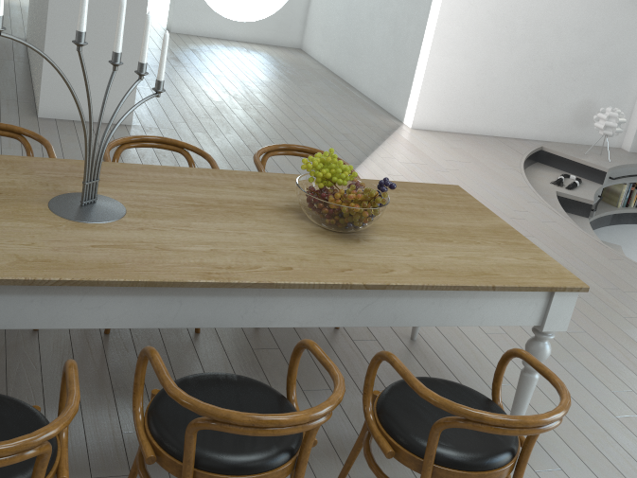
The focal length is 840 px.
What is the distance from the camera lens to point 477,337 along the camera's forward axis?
4373mm

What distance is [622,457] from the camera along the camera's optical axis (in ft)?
11.9

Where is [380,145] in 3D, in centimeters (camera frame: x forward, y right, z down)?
(736, 54, -83)

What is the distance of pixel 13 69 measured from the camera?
7.30 m

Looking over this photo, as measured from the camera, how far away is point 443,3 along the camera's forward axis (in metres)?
7.68

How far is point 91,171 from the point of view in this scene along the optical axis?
285cm

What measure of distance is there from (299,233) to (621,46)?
6.66 m

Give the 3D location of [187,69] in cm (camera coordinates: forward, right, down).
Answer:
(860, -136, -176)

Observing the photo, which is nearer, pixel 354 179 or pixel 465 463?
pixel 465 463

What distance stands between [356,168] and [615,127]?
317 cm

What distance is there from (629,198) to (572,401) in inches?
217

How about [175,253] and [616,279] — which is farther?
[616,279]

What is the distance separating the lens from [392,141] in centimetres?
756

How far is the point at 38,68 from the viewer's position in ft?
21.3

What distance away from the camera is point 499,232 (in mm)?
3510

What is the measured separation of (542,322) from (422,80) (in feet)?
16.7

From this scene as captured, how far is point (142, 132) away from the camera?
6393 mm

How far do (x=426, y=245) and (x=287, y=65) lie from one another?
6907mm

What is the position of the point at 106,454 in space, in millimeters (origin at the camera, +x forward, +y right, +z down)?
(2999, -743, 752)

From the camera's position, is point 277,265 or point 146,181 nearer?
point 277,265

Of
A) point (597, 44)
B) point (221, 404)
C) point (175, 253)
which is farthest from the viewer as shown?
point (597, 44)

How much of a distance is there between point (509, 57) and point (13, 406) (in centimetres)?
681

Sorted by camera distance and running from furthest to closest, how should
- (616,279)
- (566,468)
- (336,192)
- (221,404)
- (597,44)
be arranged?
(597,44), (616,279), (566,468), (336,192), (221,404)
